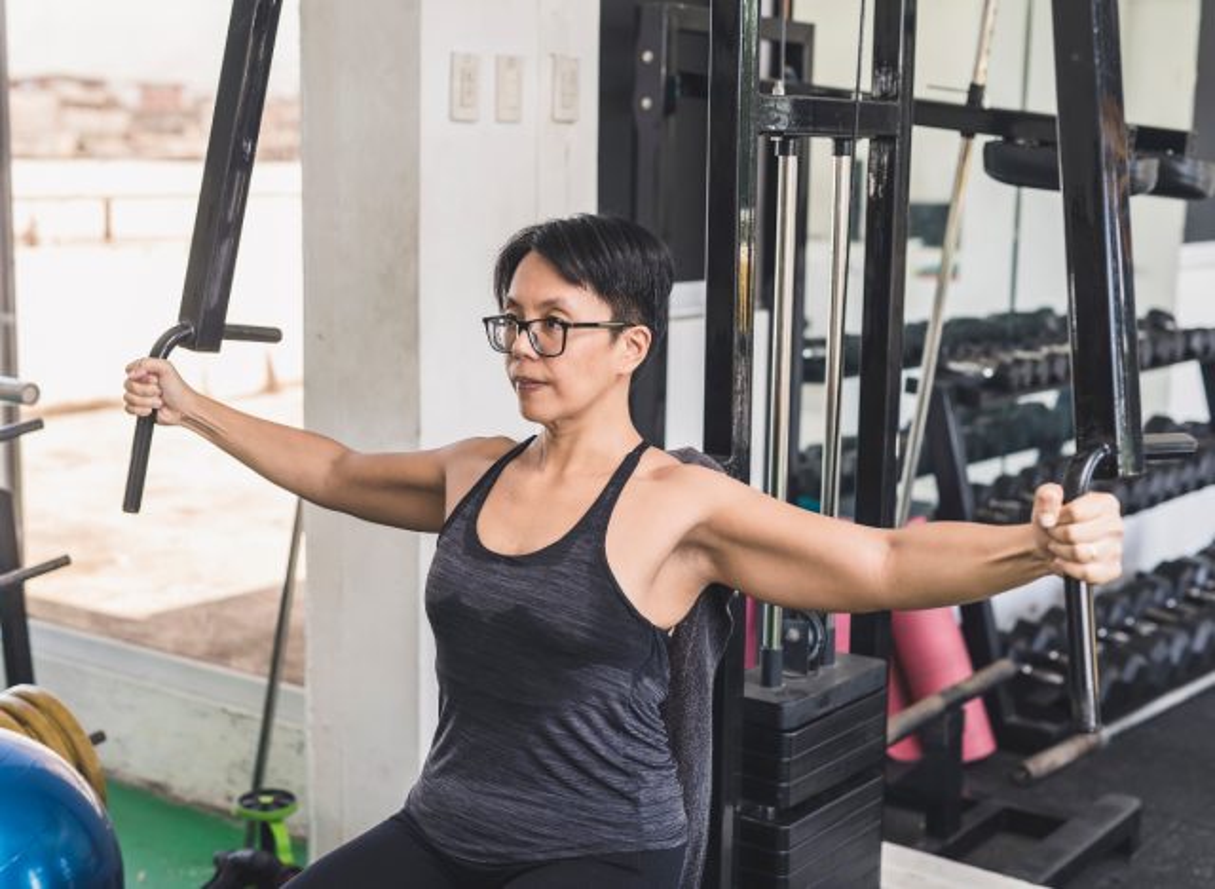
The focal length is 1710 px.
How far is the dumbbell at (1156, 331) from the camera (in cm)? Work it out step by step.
Opposite edges: (1154, 308), (1153, 366)
Real size ~ 15.8 cm
Size in pixels = sqrt((1154 - 1153)**2 + (366 - 308)**2) = 58 px
Distance = focal length * real size / size in pixels = 1710 * 15.8 / 58 = 465.8 cm
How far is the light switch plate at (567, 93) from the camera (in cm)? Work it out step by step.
Opposite edges: (566, 54), (565, 124)
Real size ~ 12.8 cm
Size in pixels = sqrt((566 - 565)**2 + (124 - 54)**2) = 70 px
Distance = focal length * real size / size in pixels = 1710 * 12.8 / 70 = 312.7 cm
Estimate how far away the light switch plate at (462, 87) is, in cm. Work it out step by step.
Opposite edges: (465, 52), (464, 123)
Real size ~ 12.1 cm
Size in pixels = sqrt((465 - 464)**2 + (123 - 52)**2) = 71 px
Distance = focal length * real size / size in pixels = 1710 * 12.1 / 71 = 291.4 cm
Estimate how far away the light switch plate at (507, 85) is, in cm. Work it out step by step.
Opposite edges: (509, 55), (508, 123)
Real size ~ 12.1 cm
Size in pixels = sqrt((509 - 508)**2 + (123 - 55)**2) = 68 px
Distance = focal length * real size / size in pixels = 1710 * 12.1 / 68 = 304.3 cm
